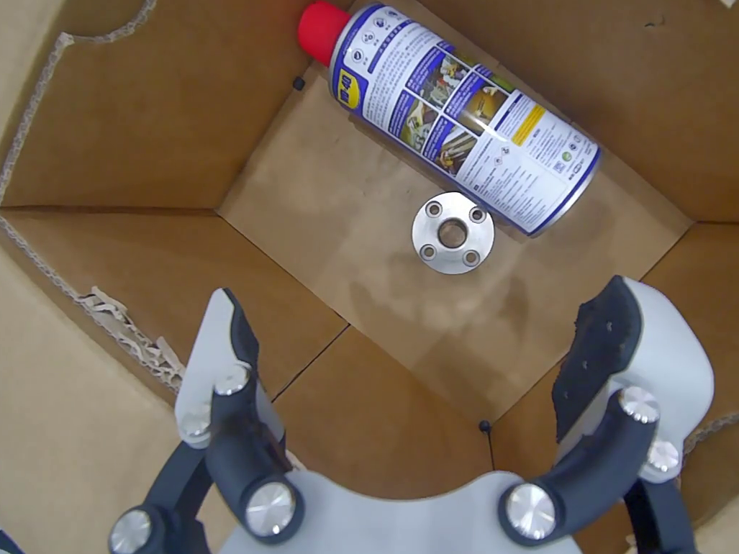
Input: What's the depth of the spray can in this frame, in m? A rough figure will do. Number only.
Output: 0.19
Input: Can you tell whether the spray can is broader than 0.1 m? Reply YES or NO.
Output: NO.
Input: What's the camera depth reading for the round metal flange, in m? A rough figure will do. Number only.
Output: 0.26
